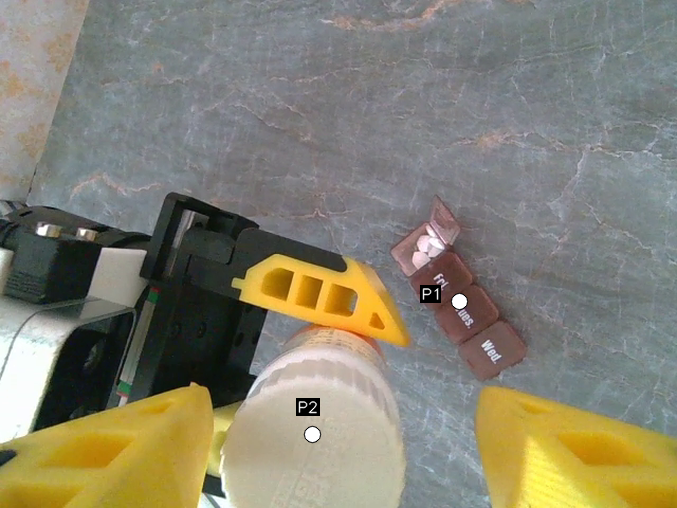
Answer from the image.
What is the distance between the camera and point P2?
0.090 metres
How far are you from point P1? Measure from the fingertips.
0.207 metres
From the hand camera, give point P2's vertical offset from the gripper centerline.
down 0.003 metres
